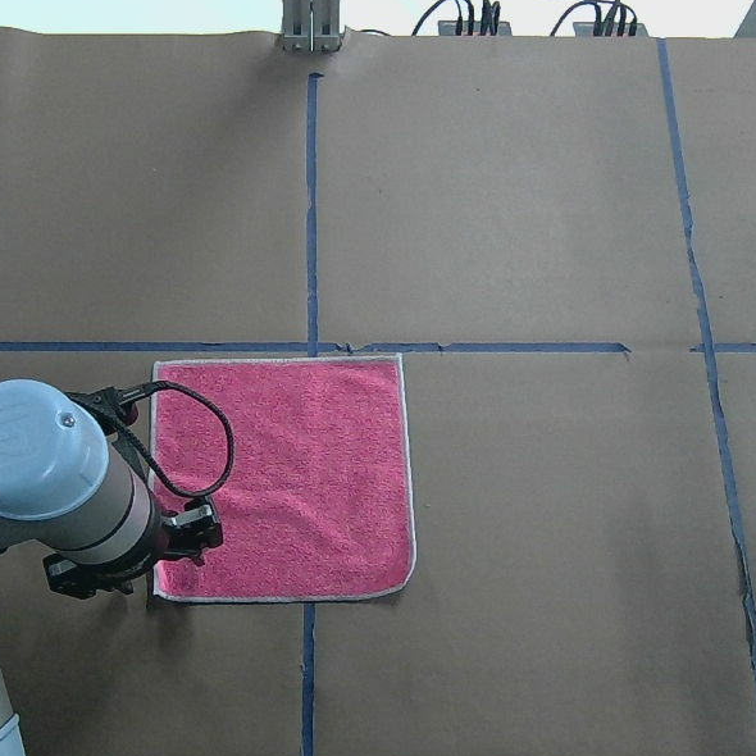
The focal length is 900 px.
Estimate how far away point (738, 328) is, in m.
0.903
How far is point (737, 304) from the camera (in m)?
0.919
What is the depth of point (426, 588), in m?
0.813
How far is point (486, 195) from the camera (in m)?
0.968
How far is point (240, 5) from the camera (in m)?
1.198
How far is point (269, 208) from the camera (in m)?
0.957
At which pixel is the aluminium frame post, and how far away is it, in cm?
(310, 23), 99.2 cm
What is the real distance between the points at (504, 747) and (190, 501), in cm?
33.9
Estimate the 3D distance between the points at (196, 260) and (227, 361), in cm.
12.3
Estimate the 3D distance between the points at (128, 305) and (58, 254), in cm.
10.0
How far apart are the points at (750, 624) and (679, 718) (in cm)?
10.8
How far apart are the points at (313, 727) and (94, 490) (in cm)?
35.0
